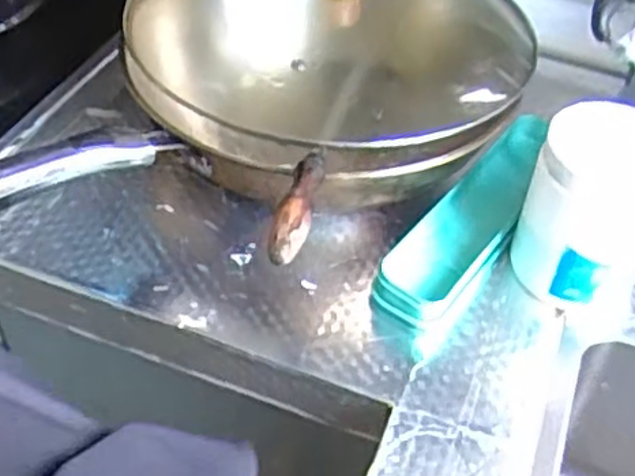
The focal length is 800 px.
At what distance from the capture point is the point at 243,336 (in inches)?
21.26

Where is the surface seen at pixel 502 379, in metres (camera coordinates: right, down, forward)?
(0.122, 0.094, 0.529)

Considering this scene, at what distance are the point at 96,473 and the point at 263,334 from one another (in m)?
0.33

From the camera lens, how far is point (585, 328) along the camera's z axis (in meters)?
0.56

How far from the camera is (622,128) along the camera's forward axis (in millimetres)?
528

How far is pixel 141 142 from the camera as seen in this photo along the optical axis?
1.717 ft

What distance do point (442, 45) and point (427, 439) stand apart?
1.107ft

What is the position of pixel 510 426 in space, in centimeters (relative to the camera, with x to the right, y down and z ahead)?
(12.2, 11.9, 50.4)

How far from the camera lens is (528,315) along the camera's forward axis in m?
0.57

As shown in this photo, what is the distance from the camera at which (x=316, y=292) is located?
57.0cm

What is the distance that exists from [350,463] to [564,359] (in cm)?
16.3

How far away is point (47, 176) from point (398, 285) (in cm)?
23.8

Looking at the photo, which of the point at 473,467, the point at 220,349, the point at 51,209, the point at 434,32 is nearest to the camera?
the point at 473,467

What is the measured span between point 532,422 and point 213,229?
0.870 ft

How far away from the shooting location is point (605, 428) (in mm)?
618

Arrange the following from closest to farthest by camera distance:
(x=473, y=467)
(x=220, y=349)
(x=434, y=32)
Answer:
(x=473, y=467), (x=220, y=349), (x=434, y=32)

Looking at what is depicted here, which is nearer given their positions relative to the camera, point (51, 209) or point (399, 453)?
point (399, 453)

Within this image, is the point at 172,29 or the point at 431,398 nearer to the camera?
the point at 431,398

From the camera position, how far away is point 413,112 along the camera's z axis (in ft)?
2.19

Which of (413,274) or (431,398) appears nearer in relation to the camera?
(431,398)

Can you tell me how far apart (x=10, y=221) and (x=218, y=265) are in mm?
156

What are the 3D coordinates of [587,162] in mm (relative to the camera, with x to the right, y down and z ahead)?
(176, -49, 517)

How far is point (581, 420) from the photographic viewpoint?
61.4 cm
